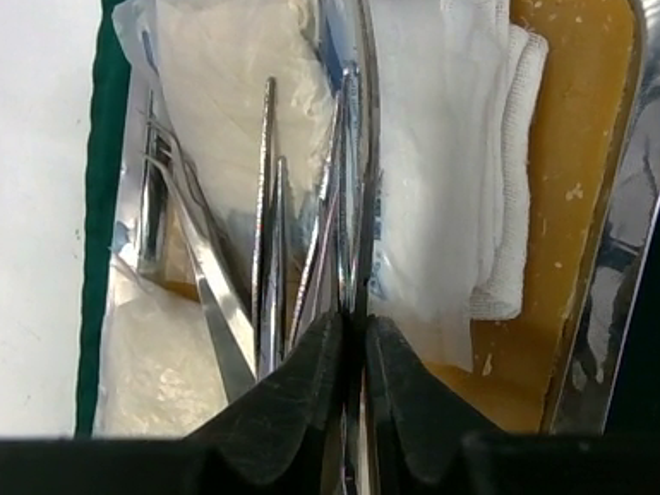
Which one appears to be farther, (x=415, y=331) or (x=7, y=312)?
(x=7, y=312)

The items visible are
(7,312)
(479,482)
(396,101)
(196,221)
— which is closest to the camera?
(479,482)

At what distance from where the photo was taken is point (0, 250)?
1.227ft

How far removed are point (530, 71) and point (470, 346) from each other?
6.6 cm

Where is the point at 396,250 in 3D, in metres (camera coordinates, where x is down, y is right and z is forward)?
(0.001, 0.017, 0.169)

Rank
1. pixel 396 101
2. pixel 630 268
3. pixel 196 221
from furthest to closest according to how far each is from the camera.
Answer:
1. pixel 196 221
2. pixel 396 101
3. pixel 630 268

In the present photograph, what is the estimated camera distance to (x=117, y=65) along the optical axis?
26.0 cm

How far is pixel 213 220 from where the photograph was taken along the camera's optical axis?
0.221 meters

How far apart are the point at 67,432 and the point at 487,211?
0.885ft

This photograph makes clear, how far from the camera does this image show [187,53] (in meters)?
0.201

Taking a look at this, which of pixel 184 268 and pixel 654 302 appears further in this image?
pixel 184 268

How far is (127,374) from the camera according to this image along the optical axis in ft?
0.808

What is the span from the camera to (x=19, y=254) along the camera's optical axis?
358mm

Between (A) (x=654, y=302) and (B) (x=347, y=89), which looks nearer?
(A) (x=654, y=302)

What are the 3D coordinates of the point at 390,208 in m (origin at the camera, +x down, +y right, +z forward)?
(-0.010, 0.015, 0.169)

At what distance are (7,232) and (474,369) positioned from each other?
0.954ft

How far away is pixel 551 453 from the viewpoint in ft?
0.107

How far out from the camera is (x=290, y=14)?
17.4 cm

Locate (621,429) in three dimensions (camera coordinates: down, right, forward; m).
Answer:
(0.041, 0.066, 0.150)

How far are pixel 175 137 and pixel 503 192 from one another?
12.1 cm

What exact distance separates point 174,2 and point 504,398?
14.9 cm

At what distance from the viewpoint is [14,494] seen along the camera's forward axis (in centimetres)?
3.3

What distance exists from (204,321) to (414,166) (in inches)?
4.16
